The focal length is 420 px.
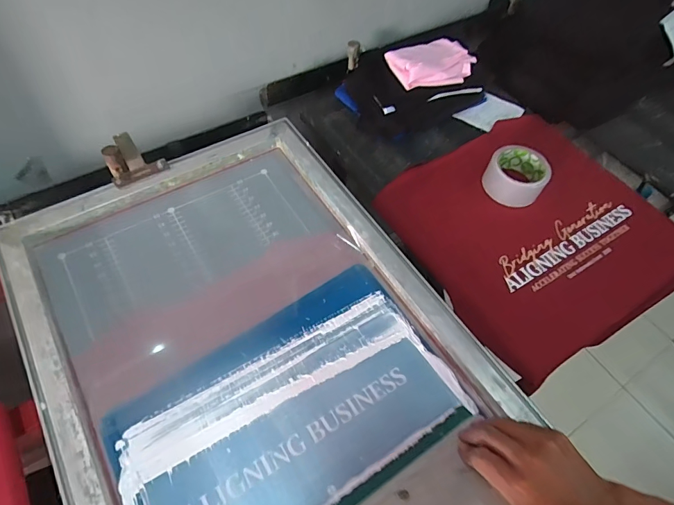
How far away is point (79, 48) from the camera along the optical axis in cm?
63.0

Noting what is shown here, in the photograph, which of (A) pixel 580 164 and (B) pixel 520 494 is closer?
(B) pixel 520 494

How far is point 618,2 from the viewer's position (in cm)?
79.3

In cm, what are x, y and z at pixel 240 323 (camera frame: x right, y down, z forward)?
(-12.6, 9.3, 55.0)

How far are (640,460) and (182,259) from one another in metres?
1.48

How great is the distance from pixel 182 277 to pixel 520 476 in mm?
460

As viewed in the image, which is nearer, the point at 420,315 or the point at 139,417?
the point at 139,417

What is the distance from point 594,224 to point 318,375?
0.50 metres

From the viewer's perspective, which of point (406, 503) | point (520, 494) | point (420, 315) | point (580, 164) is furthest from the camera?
point (580, 164)

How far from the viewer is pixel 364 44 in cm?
86.2

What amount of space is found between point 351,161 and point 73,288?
452mm

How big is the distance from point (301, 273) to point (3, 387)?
1.238 feet

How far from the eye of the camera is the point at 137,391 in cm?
49.8

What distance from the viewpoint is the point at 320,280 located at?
0.59 m

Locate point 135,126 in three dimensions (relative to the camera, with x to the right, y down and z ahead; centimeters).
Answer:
(-34.8, -21.8, 72.5)

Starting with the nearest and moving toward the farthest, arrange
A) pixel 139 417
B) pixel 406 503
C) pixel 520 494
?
pixel 520 494, pixel 406 503, pixel 139 417

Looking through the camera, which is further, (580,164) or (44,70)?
(580,164)

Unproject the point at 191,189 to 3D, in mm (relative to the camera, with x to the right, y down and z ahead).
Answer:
(-232, -100, 667)

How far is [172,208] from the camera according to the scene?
64.3 centimetres

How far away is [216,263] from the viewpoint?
59.9 cm

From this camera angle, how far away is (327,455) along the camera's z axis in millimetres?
473

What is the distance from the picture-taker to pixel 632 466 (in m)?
1.30

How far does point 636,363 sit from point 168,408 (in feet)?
4.97
